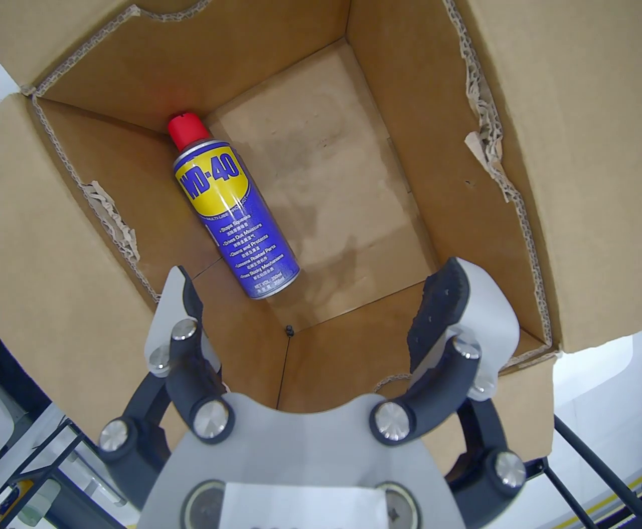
Judging by the image, how wide do you think the spray can is? (Unit: cm) Round it. Leave out the unit. 6
Sanity check: how long is the spray can really? (Unit: cm) Round it. Leave out the unit. 19
What's the depth to the spray can? (Unit: cm) Round it. Leave out the unit. 22
What is the depth value of the open cardboard box? (Unit: cm) Round it. Leave out the unit. 14
Could you tell me how far apart the spray can at (233, 211) and the open cardboard box at (101, 281) really are? (Unit: cm) Round it. Leave out the unit. 11
